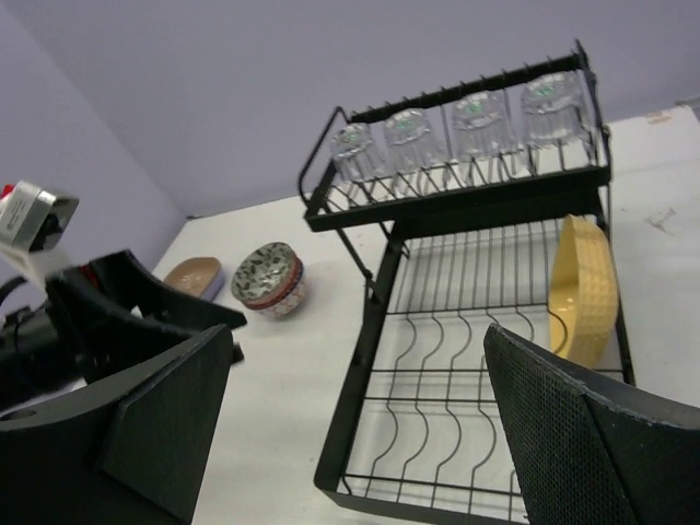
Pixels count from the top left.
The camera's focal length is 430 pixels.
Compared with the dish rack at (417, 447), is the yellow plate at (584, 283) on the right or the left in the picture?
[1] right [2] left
1
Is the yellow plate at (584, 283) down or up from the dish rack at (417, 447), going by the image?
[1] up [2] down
1
